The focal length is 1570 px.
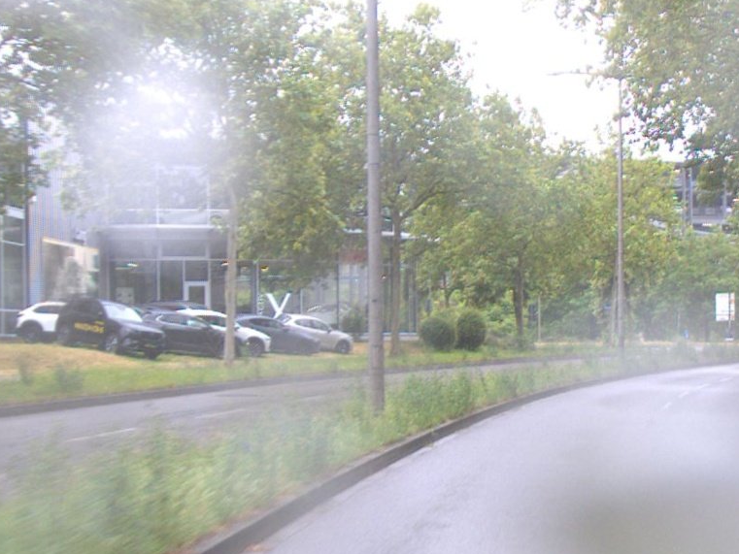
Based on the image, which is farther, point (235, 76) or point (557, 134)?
point (557, 134)

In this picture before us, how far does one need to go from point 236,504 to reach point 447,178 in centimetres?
4424

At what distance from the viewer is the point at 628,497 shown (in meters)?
14.7

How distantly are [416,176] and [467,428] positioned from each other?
34896 millimetres

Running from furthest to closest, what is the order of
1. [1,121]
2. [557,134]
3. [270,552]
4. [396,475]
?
1. [557,134]
2. [1,121]
3. [396,475]
4. [270,552]

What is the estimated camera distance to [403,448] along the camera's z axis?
743 inches

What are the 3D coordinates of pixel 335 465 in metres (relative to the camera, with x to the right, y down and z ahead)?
(-0.32, 1.76, 15.38)

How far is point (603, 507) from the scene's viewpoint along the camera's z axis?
13605mm

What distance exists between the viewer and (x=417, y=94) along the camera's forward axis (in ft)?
202

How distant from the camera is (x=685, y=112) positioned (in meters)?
41.4

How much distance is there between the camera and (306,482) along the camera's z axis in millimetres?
13660

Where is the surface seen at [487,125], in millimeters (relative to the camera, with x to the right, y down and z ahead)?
(4472, -5459, 59507)

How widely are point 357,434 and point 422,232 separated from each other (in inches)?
2150

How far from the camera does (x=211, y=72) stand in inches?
1689

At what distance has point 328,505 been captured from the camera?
547 inches

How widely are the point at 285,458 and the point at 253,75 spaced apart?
114 feet

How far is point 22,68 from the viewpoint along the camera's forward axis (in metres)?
34.1

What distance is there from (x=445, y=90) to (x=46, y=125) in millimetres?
27427

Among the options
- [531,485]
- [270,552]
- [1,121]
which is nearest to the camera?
[270,552]

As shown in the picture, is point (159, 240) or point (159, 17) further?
point (159, 240)

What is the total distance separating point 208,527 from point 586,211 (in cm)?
6094

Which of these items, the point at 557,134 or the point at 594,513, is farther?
the point at 557,134

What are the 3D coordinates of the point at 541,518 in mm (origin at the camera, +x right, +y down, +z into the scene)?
(1427, 1919, 12937)
